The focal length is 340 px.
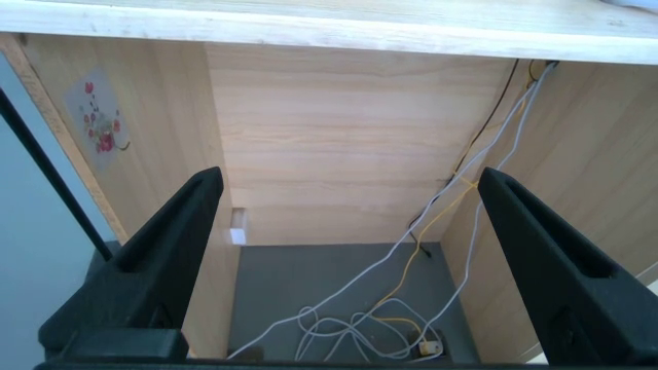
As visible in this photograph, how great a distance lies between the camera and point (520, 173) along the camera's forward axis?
86.3cm

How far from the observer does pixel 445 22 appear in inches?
9.26

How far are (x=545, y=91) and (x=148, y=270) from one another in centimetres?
90.9

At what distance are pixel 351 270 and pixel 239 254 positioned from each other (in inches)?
14.84

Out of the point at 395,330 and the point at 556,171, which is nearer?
the point at 556,171

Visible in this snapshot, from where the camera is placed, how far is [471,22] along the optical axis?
24.1cm

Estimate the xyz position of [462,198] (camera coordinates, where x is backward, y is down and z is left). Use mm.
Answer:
(-1117, 10, -434)

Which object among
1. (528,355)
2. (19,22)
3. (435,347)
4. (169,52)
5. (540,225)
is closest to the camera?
(540,225)

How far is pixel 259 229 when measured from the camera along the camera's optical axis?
1138 millimetres

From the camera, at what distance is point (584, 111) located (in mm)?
683

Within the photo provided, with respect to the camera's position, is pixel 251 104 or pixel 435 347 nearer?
pixel 251 104

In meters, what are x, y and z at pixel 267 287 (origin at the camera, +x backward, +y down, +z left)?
(-1.120, 0.294, 0.189)

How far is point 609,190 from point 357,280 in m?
0.73

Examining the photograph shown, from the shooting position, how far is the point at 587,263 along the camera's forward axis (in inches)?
3.58

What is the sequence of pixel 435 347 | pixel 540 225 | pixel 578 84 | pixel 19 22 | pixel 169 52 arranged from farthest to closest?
pixel 435 347, pixel 578 84, pixel 169 52, pixel 19 22, pixel 540 225

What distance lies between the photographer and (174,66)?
53.4 centimetres

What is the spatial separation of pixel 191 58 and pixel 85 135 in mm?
348

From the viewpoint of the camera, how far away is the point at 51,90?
0.912 ft

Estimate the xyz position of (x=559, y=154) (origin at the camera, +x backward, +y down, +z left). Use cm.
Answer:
(-74.3, -8.9, -49.9)

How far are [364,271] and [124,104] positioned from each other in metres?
0.94

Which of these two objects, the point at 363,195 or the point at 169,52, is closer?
the point at 169,52

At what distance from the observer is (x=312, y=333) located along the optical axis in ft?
3.44
